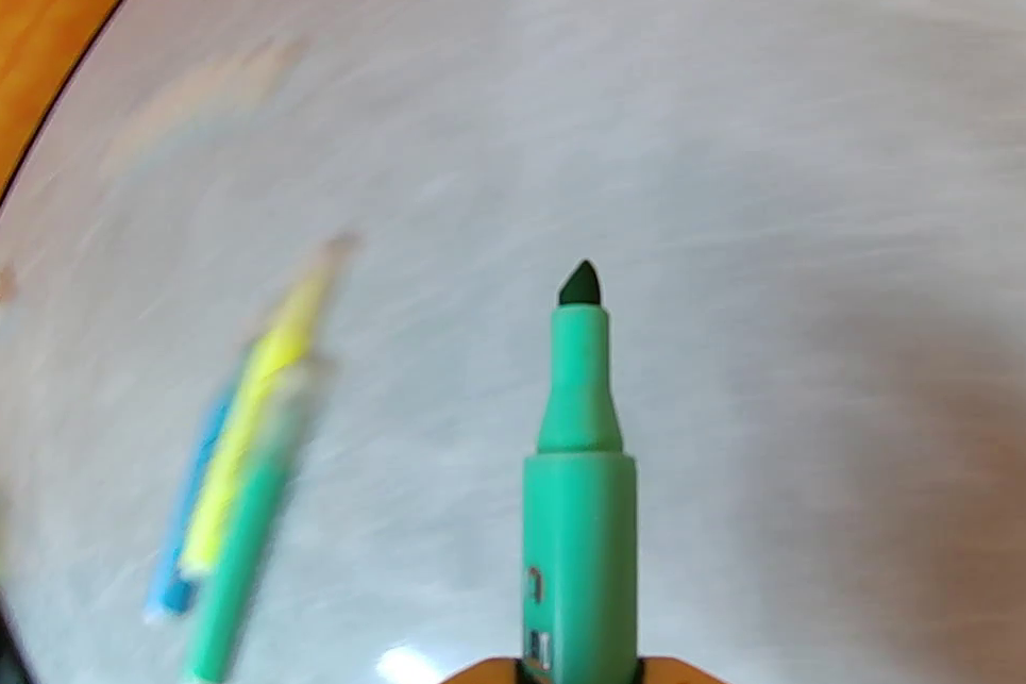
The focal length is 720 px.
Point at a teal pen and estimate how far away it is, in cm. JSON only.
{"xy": [222, 609], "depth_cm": 21.8}
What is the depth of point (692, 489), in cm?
18.2
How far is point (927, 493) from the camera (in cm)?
15.8
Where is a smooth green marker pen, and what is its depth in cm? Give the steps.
Location: (582, 477)
Edges: (524, 539), (636, 539)
Size in pixels = 636 - 524 = 112 px
Actual size ≈ 1.3 cm
Distance = focal length · actual size / size in pixels = 720 · 1.3 / 112 = 8.4 cm
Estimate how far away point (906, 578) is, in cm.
15.3
